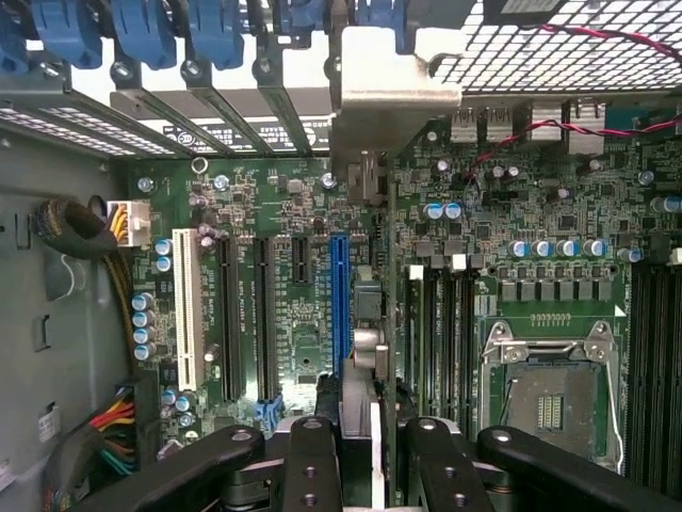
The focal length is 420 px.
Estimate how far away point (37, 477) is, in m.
0.170
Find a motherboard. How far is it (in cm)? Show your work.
Location: (507, 255)
Edge pixels: (133, 275), (630, 301)
Apparent span = √((630 - 133)² + (301 - 275)²) = 498 px
Actual span ≈ 27.4 cm
Distance from the camera = focal length × actual span / apparent span = 420 × 27.4 / 498 = 23.1 cm
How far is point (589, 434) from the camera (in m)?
0.231
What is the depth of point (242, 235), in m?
0.229
